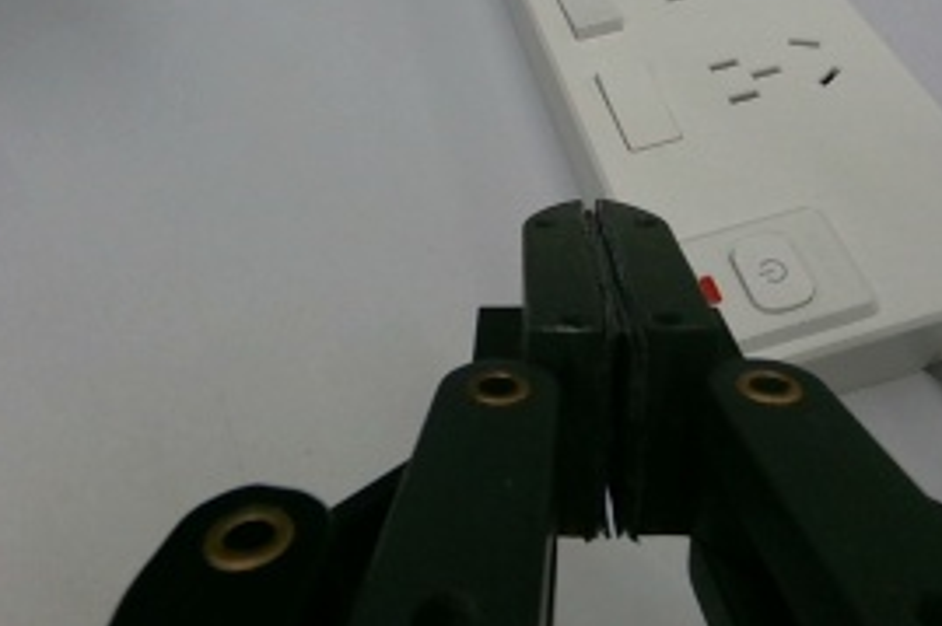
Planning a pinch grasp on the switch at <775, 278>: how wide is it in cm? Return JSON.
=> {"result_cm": 1.3}
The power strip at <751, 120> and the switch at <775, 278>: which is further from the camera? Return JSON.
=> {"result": "power strip"}
